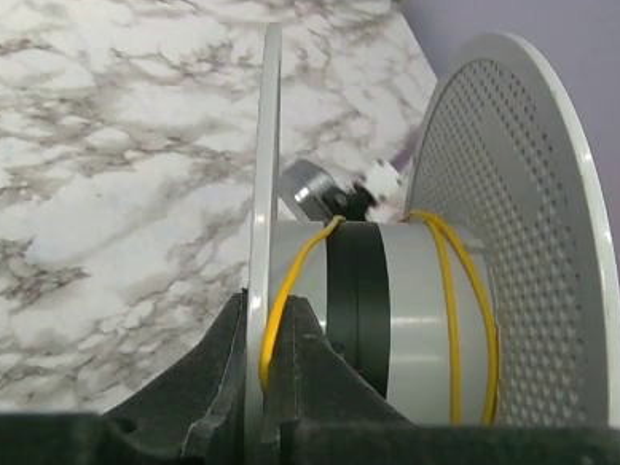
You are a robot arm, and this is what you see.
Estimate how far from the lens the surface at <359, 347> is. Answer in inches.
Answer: Around 6.6 in
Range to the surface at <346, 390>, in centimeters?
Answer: Around 8.9 cm
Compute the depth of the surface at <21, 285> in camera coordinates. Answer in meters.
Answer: Around 0.518 m
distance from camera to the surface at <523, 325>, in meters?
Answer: Around 0.153 m
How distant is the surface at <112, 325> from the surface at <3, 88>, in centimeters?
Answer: Around 25.5 cm
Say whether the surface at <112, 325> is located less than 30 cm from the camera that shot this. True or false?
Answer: False
